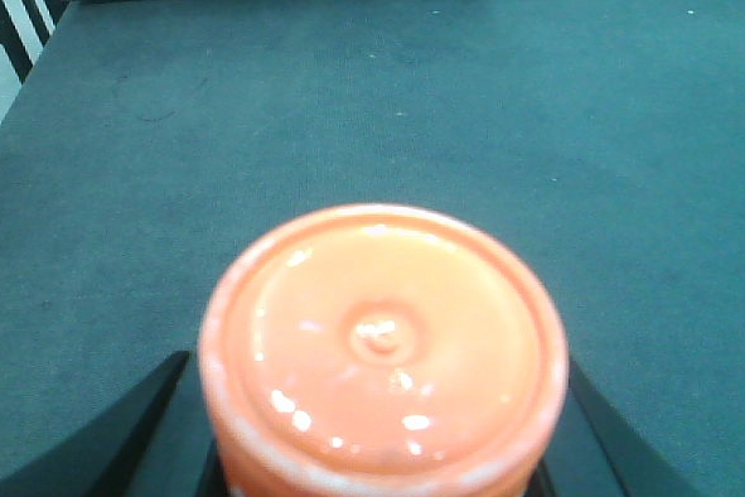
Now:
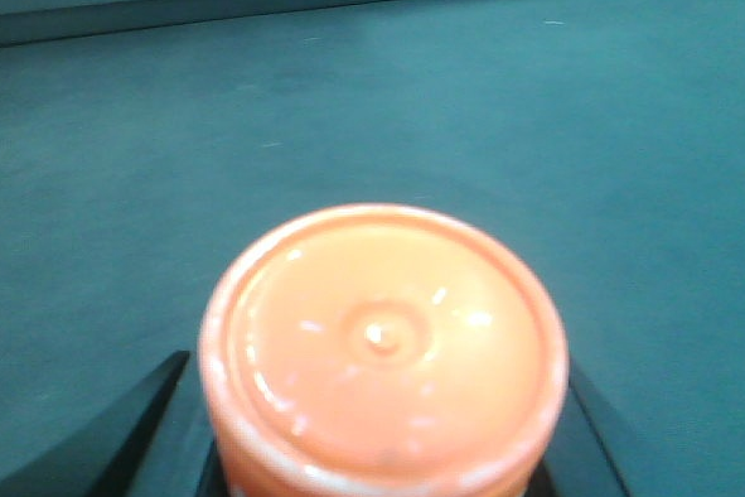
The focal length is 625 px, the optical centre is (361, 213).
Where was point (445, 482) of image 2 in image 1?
moved
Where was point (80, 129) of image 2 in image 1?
[213, 83]
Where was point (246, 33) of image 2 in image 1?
[371, 3]
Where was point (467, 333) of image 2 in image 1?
moved
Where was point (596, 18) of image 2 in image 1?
[738, 11]
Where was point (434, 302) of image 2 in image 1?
moved
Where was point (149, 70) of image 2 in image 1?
[277, 32]
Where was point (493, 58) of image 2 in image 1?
[627, 44]
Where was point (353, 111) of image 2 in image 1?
[480, 86]
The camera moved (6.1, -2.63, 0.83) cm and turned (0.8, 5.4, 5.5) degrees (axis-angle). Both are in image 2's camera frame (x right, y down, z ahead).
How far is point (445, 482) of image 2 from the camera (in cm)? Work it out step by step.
In image 1: it moved, so can't triangulate
Depth ~ 7.2 cm
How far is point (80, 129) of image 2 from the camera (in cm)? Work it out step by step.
In image 1: (213, 83)
Lens distortion: small
Corrected for the turn = (213, 83) rotated by (-0.8, -5.4, -5.5) degrees = (138, 107)
Parallax in x = 138 - 80 = 58 px
Pixels from centre = 138 - 361 = -223 px
Depth = (focal length * move right - pixels from centre * move ahead) / parallax = (625 * 6.1 - (-223) * 0.83) / 58 = (3812.5 - (-185.09)) / 58 = 3997.59 / 58 = 68.9 cm
